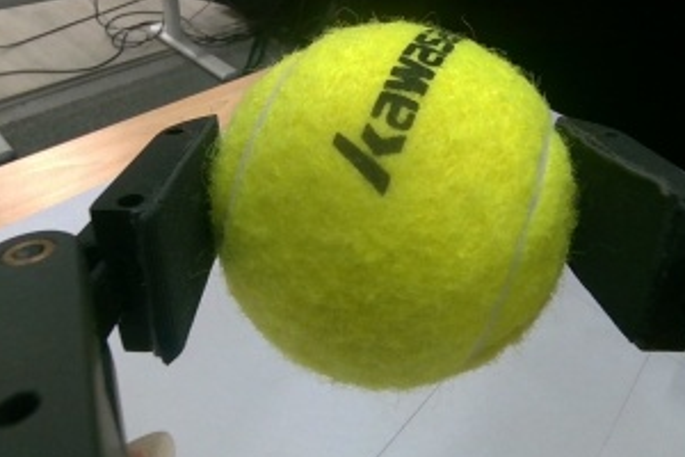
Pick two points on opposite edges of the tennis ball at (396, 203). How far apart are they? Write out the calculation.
Actual span ≈ 6.8 cm
Endpoints: (215, 234), (570, 174)
Span in pixels = √((570 − 215)² + (234 − 174)²) = 360 px
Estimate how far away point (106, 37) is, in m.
2.031
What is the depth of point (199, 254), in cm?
9.5
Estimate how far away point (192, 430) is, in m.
0.267
